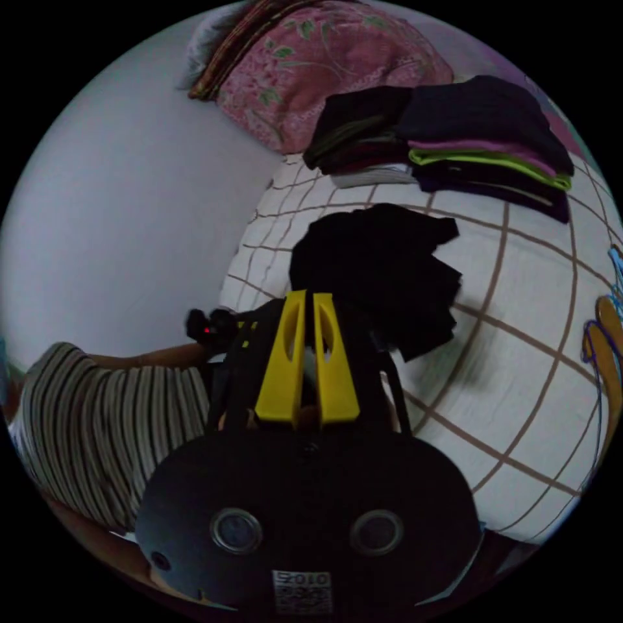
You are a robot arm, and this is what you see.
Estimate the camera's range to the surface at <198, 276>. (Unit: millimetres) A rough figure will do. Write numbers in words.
one thousand two hundred twenty-seven millimetres
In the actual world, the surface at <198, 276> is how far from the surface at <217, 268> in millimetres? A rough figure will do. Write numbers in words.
one hundred fifty-nine millimetres
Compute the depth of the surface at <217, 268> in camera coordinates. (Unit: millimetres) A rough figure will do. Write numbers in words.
one thousand two hundred ninety-eight millimetres
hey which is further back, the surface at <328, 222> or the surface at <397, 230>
the surface at <328, 222>
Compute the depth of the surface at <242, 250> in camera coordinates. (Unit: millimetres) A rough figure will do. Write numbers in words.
one thousand two hundred ninety millimetres
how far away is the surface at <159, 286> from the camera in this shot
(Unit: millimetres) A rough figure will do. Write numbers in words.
one thousand sixty-four millimetres
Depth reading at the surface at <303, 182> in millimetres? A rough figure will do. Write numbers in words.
one thousand three millimetres
